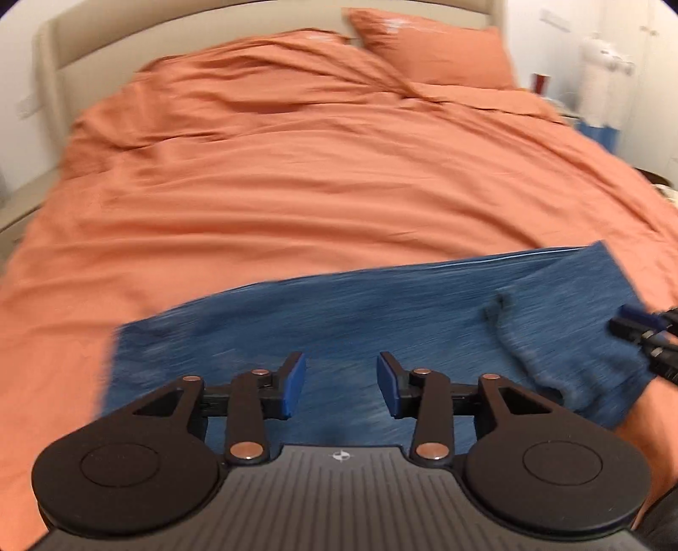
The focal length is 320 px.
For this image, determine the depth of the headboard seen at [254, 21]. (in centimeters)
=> Looks like 75 cm.
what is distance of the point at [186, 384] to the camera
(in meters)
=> It's about 0.08 m away.
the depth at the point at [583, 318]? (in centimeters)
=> 30 cm.
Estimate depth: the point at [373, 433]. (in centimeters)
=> Maybe 20 cm.
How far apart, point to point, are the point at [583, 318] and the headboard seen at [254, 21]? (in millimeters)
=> 1173 mm or so.
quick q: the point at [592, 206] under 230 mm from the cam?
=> No.
